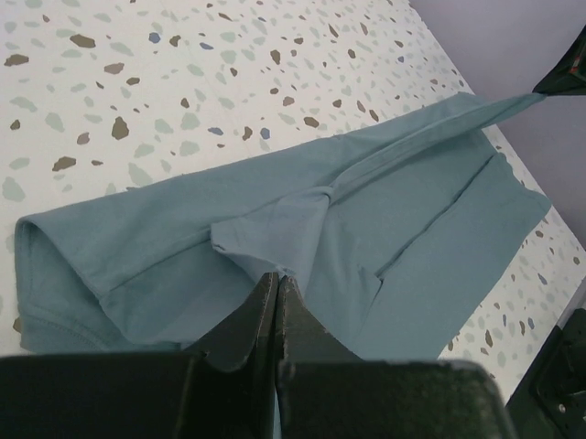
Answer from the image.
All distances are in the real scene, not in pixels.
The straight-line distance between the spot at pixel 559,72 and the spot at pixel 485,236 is 9 in.
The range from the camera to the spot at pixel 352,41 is 22 in.
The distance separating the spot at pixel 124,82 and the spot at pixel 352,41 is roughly 14 in.
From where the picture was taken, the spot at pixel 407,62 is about 24 in away.
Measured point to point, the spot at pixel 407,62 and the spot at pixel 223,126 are 15 in apart.
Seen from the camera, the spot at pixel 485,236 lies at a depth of 20 in.
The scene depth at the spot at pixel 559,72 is 18 in.
